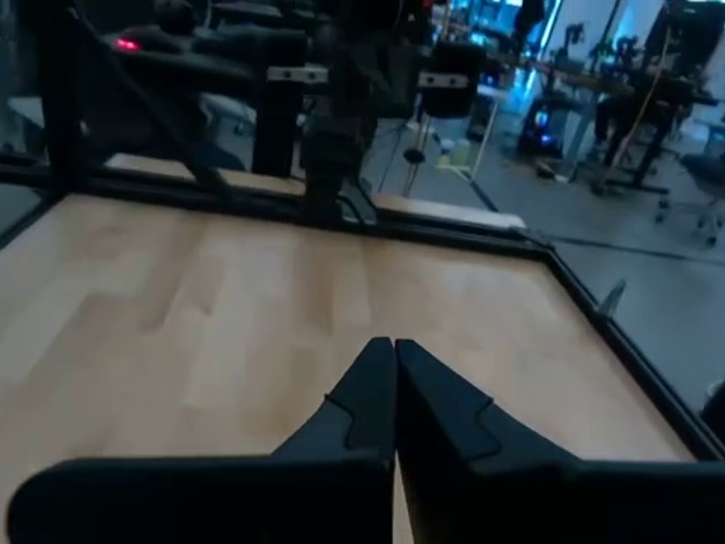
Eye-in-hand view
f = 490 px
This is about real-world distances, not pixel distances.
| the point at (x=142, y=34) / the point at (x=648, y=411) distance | 111 cm |
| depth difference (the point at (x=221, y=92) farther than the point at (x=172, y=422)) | 65 cm |
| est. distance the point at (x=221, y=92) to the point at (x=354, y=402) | 108 cm |
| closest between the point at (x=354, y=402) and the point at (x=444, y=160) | the point at (x=354, y=402) |
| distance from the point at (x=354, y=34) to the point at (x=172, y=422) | 35 cm |
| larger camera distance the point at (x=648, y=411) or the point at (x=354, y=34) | the point at (x=648, y=411) |
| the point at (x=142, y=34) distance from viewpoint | 100 cm |
